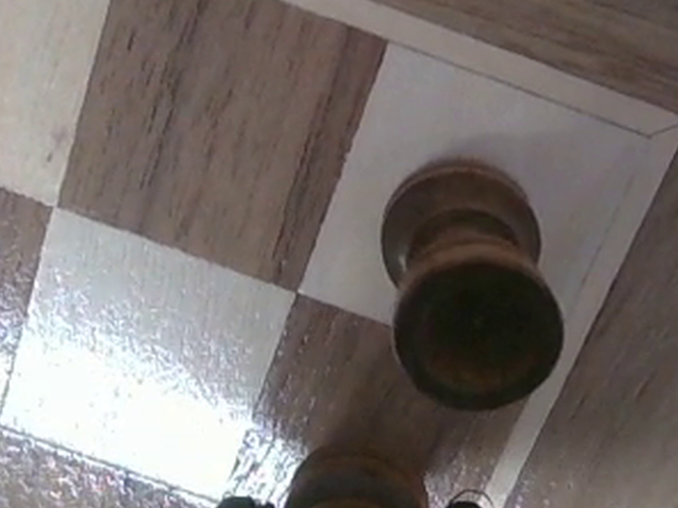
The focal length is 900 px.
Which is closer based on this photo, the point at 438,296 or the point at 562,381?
the point at 438,296

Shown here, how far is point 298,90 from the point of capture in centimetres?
9.7

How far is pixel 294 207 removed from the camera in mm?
101

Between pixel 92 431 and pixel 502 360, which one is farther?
pixel 92 431

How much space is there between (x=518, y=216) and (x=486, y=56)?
17 millimetres

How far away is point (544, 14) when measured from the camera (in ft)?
0.304

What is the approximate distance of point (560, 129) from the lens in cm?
9.6

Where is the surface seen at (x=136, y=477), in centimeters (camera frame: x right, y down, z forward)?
(-2.6, 2.8, 11.4)

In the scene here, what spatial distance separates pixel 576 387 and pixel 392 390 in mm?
22

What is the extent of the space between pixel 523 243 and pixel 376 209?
18 millimetres

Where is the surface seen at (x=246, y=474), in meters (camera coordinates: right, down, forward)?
(-0.012, 0.028, 0.113)

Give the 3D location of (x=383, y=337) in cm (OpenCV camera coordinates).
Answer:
(0.5, 1.0, 10.6)

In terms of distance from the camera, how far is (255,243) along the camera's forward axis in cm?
10.3

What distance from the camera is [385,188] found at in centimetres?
10.0

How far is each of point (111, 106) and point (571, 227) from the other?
0.174ft

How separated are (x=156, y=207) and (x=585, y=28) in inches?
2.00

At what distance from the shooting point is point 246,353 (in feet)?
0.353

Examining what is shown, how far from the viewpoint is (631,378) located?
105mm

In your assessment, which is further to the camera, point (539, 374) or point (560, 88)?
point (560, 88)

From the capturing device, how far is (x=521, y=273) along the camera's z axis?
0.070 m
